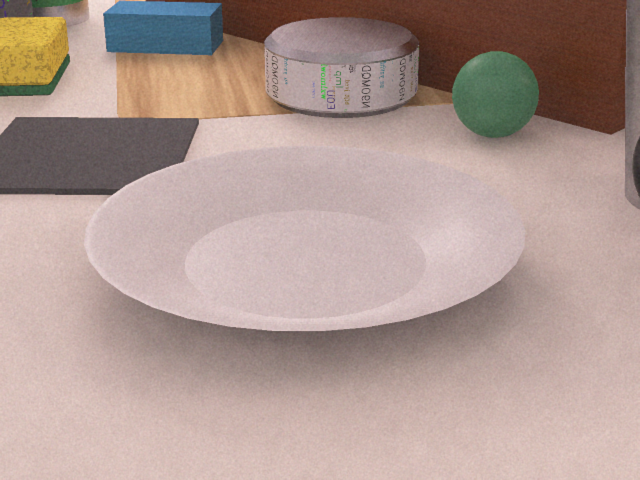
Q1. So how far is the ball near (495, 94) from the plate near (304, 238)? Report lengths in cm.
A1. 14.5 centimeters

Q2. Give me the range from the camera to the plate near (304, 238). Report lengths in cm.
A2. 42.9 centimeters

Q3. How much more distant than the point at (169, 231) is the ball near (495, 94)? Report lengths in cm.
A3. 9.4 centimeters

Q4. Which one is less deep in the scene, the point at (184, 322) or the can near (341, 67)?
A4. the point at (184, 322)

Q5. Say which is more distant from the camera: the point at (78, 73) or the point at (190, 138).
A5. the point at (78, 73)

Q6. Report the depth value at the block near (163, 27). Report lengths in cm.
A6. 67.8 centimeters

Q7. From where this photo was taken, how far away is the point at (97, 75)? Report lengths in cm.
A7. 64.6 centimeters

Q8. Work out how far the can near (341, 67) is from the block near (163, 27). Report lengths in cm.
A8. 17.1 centimeters

